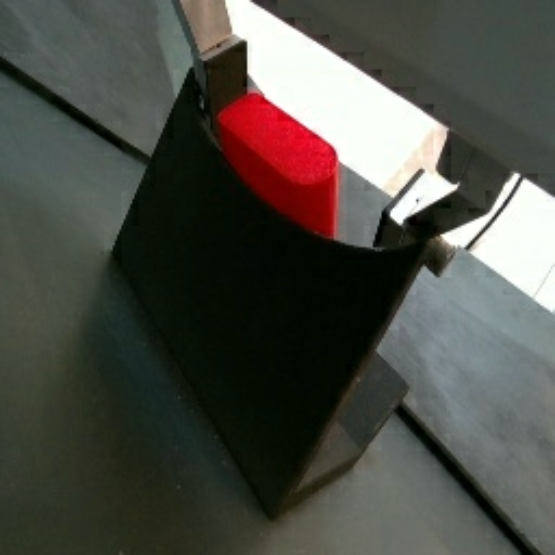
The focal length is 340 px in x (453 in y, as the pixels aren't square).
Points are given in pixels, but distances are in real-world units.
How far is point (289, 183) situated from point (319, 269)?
24mm

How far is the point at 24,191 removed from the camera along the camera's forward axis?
0.487 feet

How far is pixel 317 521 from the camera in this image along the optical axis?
0.113m

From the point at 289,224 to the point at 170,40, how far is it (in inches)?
15.72

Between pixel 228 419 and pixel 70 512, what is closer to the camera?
pixel 70 512

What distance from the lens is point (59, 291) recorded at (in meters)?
0.113

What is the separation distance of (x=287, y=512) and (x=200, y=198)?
0.296ft

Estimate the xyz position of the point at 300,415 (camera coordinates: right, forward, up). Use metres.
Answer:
(0.009, 0.102, -0.030)

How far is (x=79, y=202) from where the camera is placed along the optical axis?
0.180m

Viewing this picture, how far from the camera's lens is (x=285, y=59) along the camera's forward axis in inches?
28.35

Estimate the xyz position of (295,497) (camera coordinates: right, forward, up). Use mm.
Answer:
(8, 107, -52)

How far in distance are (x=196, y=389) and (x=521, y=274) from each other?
19.38 inches

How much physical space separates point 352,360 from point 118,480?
63 millimetres

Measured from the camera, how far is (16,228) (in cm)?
12.3

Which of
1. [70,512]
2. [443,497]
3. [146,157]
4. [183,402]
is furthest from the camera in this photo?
[146,157]

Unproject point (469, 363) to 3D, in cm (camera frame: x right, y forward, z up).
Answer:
(18.7, 31.7, -5.9)

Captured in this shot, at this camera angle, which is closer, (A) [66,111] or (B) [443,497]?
(B) [443,497]

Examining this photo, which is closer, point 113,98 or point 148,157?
point 113,98

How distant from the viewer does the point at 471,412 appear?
290 millimetres

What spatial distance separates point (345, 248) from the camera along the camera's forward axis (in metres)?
0.100

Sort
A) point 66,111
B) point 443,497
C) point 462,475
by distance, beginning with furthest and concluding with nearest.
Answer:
point 66,111
point 462,475
point 443,497

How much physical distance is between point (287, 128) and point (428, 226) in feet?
0.179

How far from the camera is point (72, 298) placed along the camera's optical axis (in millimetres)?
115
